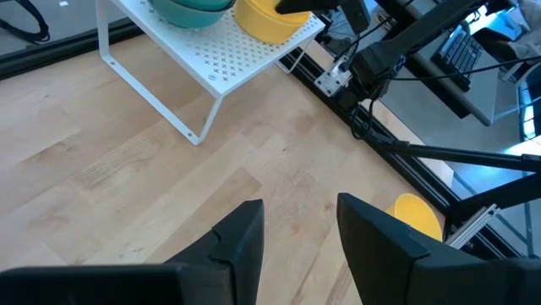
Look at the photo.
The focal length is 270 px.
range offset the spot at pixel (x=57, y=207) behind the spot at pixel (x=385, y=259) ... 24.6 cm
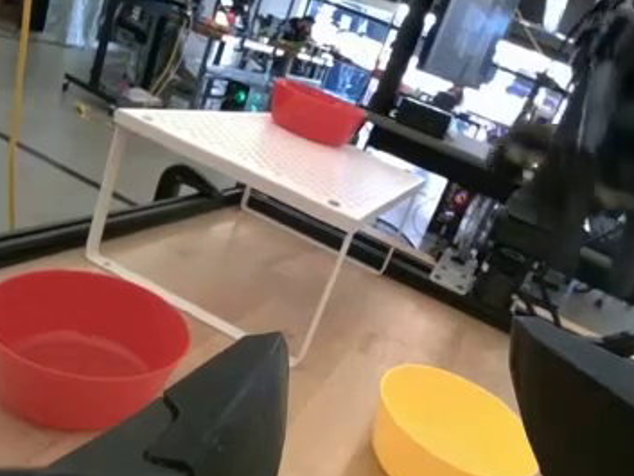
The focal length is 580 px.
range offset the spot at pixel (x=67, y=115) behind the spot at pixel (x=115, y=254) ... 345.7 cm
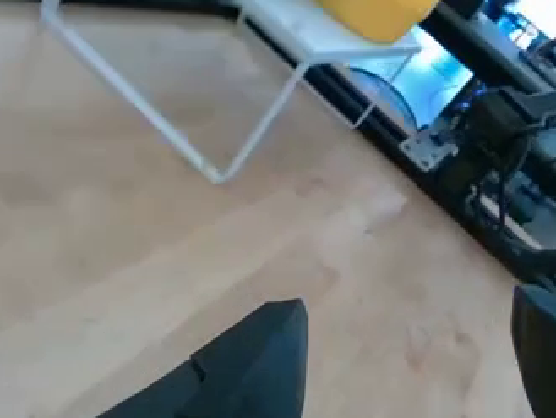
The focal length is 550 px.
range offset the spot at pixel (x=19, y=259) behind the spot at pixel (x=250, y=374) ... 23.5 cm
